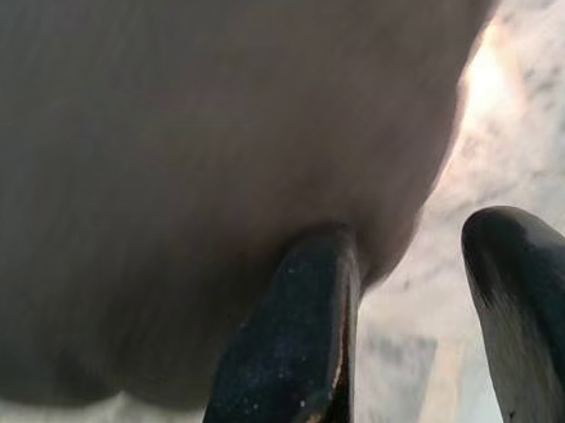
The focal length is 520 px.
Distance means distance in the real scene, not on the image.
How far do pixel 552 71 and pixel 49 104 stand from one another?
901mm

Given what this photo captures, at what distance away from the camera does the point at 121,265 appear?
3.41 inches

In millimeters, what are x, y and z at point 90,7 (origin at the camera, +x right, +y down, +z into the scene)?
(-30, -32, 85)

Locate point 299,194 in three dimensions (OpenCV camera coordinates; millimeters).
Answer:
(3, -3, 93)

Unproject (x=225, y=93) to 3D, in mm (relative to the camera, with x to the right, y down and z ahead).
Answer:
(-10, -20, 91)

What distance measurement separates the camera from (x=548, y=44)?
0.82 m

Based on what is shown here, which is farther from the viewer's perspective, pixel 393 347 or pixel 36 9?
pixel 393 347

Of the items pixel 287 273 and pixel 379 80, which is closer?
pixel 287 273

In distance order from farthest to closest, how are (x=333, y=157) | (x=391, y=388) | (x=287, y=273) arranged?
(x=391, y=388)
(x=333, y=157)
(x=287, y=273)

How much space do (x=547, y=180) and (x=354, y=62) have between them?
2.719ft

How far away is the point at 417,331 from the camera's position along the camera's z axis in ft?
2.38

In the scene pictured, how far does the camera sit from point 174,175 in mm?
87

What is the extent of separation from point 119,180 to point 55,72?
0.067 ft

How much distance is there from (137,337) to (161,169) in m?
0.03

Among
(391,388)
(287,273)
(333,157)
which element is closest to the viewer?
(287,273)

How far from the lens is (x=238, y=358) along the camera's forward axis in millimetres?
61

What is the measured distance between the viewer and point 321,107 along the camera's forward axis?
9.6 cm

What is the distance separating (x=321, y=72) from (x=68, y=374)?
7.0cm

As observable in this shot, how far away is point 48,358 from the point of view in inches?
3.62

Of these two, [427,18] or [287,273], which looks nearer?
[287,273]

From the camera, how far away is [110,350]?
0.301ft

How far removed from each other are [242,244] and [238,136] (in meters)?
0.02

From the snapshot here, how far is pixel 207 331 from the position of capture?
9.1 cm
